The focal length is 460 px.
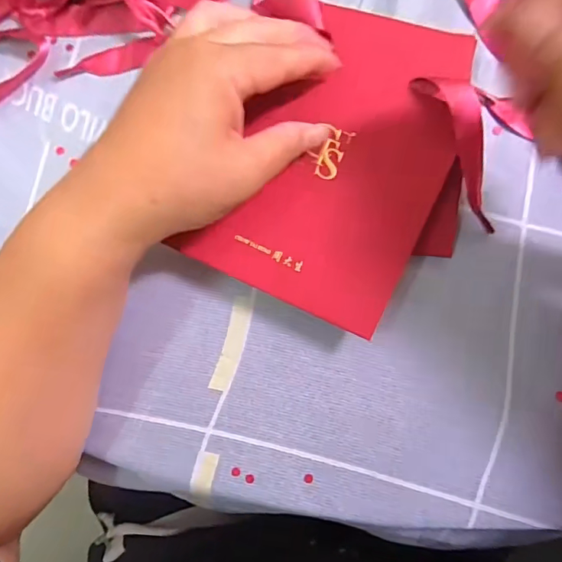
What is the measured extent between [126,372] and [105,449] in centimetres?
4.5

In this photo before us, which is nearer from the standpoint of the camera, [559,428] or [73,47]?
[559,428]

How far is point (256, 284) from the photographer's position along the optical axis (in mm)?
256

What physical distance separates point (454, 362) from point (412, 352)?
0.025 meters

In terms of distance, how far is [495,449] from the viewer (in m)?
0.259

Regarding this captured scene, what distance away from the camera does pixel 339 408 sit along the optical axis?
26.7 cm

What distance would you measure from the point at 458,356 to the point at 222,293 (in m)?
0.145

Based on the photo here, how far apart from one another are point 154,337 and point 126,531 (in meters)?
0.292

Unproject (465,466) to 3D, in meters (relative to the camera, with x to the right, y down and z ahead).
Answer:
(0.104, 0.104, 0.258)

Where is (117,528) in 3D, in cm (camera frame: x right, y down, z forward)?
(-16.3, 24.7, 45.7)

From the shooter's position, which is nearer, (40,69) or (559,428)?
(559,428)

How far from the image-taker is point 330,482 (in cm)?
26.0

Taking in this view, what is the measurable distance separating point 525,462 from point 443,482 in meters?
0.047

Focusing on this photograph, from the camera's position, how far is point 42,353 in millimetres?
206

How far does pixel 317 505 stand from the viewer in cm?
25.9

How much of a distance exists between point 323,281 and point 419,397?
0.090 meters

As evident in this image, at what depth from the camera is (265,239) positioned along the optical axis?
260 millimetres

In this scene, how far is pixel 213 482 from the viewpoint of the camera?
0.860 feet

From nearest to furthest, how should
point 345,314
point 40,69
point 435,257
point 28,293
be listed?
point 28,293, point 345,314, point 435,257, point 40,69

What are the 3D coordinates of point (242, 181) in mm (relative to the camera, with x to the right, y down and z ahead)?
(-18, -45, 209)

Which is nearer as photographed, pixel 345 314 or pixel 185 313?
pixel 345 314

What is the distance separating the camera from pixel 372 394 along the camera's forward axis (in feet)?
0.880

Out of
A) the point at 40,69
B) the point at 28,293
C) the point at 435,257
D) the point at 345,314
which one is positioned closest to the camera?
the point at 28,293
